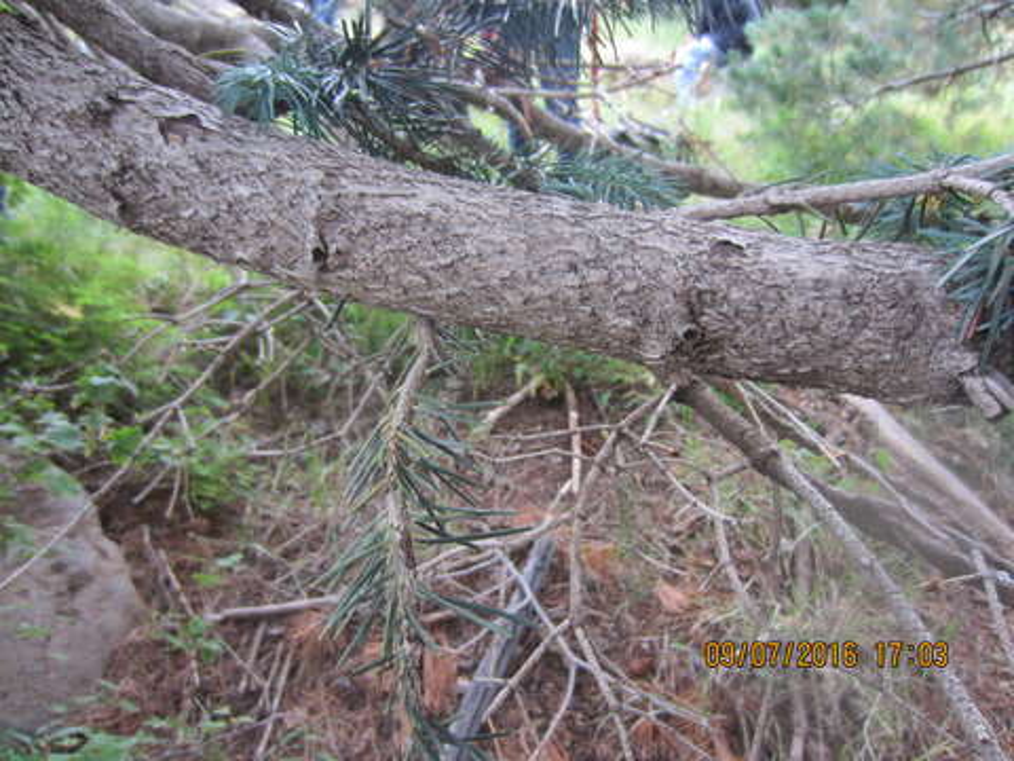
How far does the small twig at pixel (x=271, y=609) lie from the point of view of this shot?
I'd estimate 102.9 cm.
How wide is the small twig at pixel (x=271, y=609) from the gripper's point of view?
Somewhere near 1.3 cm.
